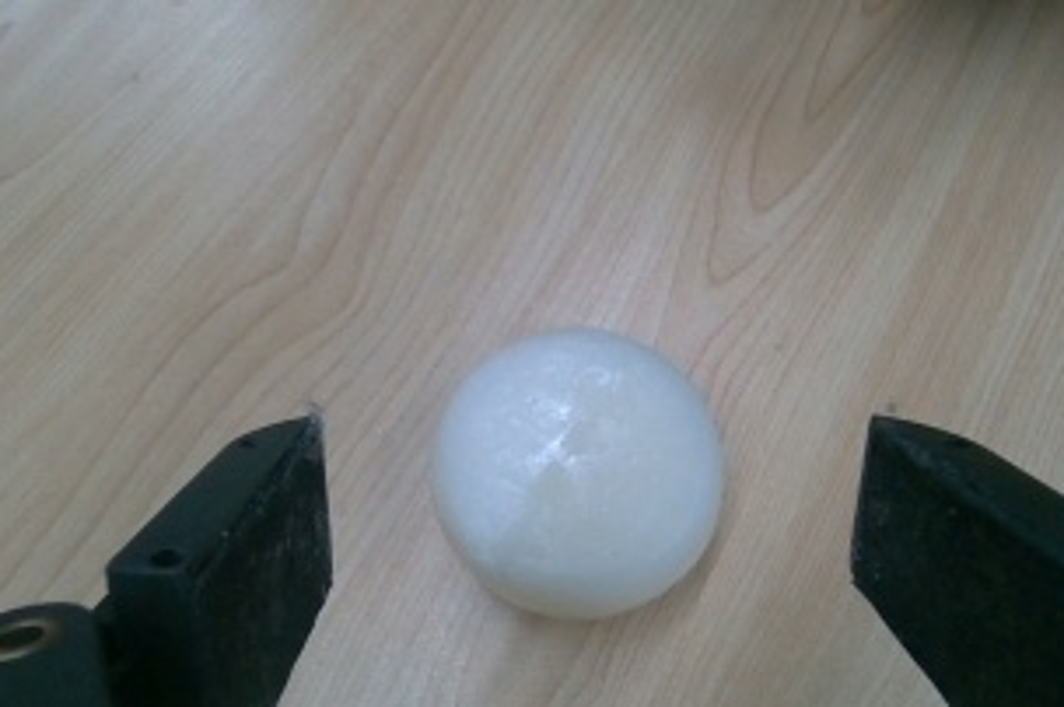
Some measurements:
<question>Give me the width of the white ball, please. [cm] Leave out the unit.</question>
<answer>6.2</answer>
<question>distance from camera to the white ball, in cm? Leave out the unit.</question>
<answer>16.2</answer>
